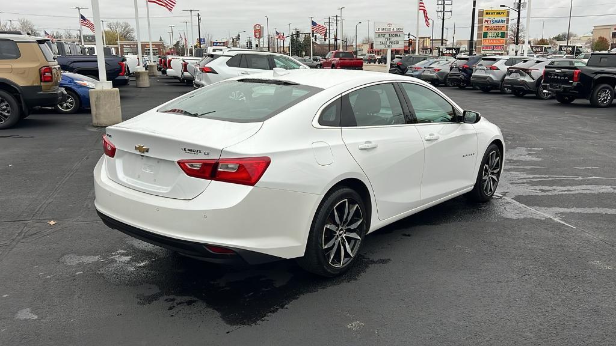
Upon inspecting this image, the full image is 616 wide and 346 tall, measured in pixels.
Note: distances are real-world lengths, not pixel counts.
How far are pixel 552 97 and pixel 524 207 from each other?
18.5 m

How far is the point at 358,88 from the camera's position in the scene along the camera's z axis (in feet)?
15.0

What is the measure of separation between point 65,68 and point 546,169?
1664 centimetres

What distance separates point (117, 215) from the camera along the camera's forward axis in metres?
3.93

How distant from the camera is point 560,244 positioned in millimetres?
5090

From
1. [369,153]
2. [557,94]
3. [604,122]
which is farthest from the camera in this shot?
[557,94]

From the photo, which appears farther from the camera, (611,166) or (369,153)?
(611,166)

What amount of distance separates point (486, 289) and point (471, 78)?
23034 millimetres

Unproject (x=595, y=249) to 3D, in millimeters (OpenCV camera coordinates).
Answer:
(2659, 710, 4953)

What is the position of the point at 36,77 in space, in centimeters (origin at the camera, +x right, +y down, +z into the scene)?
(-568, -201, 1121)

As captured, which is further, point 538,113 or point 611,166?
point 538,113

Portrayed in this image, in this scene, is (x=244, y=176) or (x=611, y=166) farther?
(x=611, y=166)

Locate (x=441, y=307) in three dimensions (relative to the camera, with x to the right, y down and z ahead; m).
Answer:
(0.94, 0.95, 3.78)

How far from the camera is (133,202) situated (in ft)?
12.4

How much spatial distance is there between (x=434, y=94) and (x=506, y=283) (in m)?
2.21

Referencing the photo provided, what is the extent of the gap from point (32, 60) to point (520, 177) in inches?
386

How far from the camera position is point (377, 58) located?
59.8 metres

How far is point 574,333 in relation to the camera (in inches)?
135

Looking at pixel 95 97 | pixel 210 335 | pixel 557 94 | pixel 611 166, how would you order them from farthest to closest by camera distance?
pixel 557 94 > pixel 95 97 > pixel 611 166 > pixel 210 335

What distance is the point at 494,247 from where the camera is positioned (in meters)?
5.01

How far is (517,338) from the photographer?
11.1ft

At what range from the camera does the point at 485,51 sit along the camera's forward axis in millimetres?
46719

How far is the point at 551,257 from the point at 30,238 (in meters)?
4.79
